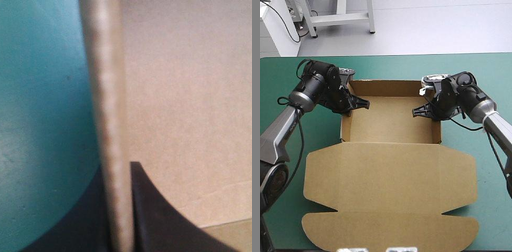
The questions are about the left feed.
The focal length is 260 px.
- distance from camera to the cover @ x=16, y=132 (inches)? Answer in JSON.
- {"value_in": 8.3}
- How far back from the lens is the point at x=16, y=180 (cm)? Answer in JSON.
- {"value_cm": 21.7}
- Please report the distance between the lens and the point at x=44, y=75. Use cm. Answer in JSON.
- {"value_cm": 20.4}
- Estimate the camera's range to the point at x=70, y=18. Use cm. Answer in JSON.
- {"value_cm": 19.6}
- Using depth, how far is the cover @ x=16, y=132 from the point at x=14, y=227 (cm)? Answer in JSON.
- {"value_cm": 8.3}
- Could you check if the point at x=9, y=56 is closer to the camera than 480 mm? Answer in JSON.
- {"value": true}
